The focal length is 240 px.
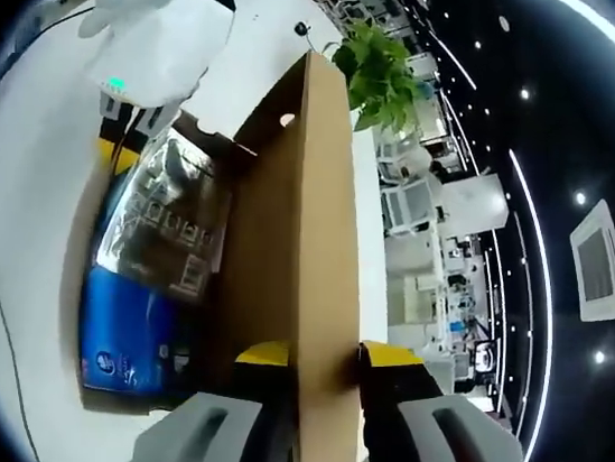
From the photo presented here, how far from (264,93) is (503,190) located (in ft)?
17.803

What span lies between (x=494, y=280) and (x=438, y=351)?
320.5 centimetres

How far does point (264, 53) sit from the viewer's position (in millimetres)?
488

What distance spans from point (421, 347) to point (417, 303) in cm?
199.3

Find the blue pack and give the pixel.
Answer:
(126,338)

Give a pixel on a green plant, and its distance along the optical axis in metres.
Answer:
(376, 70), 0.480 metres

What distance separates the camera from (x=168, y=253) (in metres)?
0.196

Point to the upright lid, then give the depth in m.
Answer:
(304,211), 0.106 m

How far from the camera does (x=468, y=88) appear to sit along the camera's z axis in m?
3.620

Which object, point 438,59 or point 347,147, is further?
point 438,59

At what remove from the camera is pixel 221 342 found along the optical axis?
19.7cm

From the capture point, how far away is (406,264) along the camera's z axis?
2.851 m

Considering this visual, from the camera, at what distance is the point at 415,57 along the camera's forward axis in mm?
4469

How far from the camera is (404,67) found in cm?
48.1

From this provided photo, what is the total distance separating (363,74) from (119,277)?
0.619 metres

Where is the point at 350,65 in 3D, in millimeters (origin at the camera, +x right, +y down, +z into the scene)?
(101, -418, 484)

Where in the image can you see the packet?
[165, 220]

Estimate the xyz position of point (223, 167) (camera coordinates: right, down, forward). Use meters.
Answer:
(-0.101, -0.076, 0.266)

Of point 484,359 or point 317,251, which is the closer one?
point 317,251

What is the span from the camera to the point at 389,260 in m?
2.974

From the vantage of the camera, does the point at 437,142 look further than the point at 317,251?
Yes
